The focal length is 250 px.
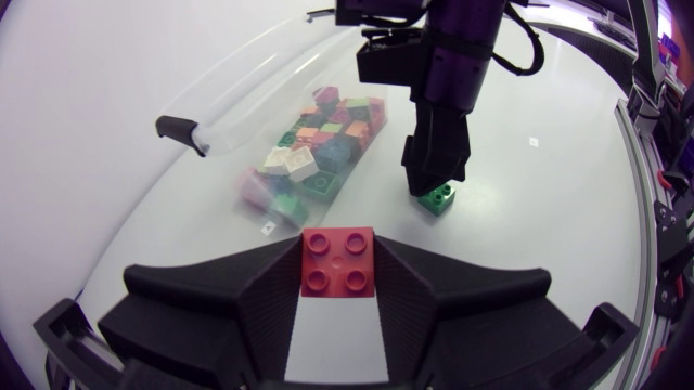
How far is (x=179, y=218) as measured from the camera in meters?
0.37

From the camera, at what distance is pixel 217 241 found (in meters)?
0.31

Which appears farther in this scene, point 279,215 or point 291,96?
point 279,215

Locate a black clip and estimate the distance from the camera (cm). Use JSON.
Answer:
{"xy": [178, 129], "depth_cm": 16.2}

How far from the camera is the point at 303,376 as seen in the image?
177 mm

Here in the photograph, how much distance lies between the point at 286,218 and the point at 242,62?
0.23 meters

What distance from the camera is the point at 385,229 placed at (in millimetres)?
263

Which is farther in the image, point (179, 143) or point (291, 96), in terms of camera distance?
point (179, 143)

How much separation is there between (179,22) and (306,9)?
1.392ft

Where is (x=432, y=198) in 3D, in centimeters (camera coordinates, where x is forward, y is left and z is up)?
(24.9, -10.2, -2.4)

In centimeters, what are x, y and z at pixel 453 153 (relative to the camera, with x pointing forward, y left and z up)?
(15.9, -8.2, 1.7)

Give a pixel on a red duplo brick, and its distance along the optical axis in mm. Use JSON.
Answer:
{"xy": [338, 261], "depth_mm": 96}

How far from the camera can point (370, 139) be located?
34.6 cm

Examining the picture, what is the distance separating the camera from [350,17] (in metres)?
0.13

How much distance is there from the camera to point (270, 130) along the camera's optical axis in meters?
0.18

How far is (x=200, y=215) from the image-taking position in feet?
1.17

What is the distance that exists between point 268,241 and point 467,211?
240 millimetres

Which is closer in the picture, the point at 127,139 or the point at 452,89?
the point at 452,89

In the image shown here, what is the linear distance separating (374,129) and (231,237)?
0.25 m
